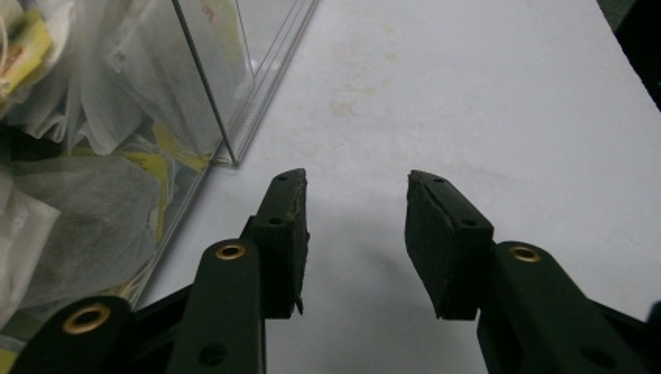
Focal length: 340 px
(1) In the actual world, the box wall at 211,86 is how far from the surface at 474,151? [cm]
Solution: It comes to 11.1cm.
(2) distance from camera to the surface at 236,69? [cm]
Solution: The camera is 14.6cm from the surface at 236,69.
(3) At what distance from the camera does the box wall at 211,86 appear? [cm]
Solution: That's 11.2cm.
(4) Camera-to-surface at 167,25 range? [cm]
Solution: I'd say 9.7cm.
(5) What's the distance to the surface at 360,278 from the camera position? [cm]
Solution: Roughly 11.7cm.
